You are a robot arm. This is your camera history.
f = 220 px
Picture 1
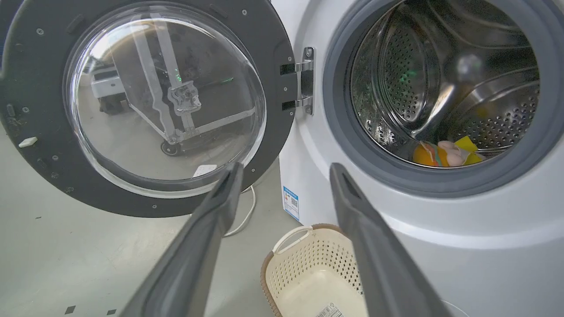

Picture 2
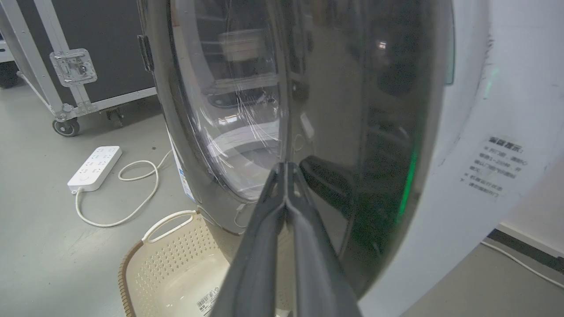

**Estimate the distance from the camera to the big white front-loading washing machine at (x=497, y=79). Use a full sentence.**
The photo places the big white front-loading washing machine at (x=497, y=79) at a depth of 142 mm.

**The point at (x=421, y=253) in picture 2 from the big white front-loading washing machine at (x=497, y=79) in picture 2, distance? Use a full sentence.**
The actual distance between the point at (x=421, y=253) in picture 2 and the big white front-loading washing machine at (x=497, y=79) in picture 2 is close to 188 mm.

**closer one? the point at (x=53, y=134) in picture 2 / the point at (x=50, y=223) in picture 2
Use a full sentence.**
In the comparison between the point at (x=53, y=134) in picture 2 and the point at (x=50, y=223) in picture 2, the closer to the camera is the point at (x=50, y=223) in picture 2.

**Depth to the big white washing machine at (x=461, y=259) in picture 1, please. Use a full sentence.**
The camera's distance to the big white washing machine at (x=461, y=259) in picture 1 comes out to 336 mm.

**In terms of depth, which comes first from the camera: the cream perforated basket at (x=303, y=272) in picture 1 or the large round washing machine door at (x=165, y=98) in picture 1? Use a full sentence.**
Comparing how far the cream perforated basket at (x=303, y=272) in picture 1 and the large round washing machine door at (x=165, y=98) in picture 1 are from the camera, the nearer is the large round washing machine door.

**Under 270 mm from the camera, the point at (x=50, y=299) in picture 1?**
No

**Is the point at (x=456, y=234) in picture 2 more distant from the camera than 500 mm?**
No

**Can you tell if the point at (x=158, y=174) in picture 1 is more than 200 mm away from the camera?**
Yes

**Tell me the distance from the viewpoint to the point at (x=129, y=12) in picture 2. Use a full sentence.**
Seen from the camera, the point at (x=129, y=12) in picture 2 lies at a depth of 852 mm.

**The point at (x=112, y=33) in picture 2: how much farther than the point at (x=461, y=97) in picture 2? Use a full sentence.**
Subtracting the depth of the point at (x=461, y=97) in picture 2 from that of the point at (x=112, y=33) in picture 2 gives 671 mm.

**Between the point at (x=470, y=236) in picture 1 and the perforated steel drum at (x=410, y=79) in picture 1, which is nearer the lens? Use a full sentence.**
Of the perforated steel drum at (x=410, y=79) in picture 1 and the point at (x=470, y=236) in picture 1, the camera is closer to the point at (x=470, y=236) in picture 1.

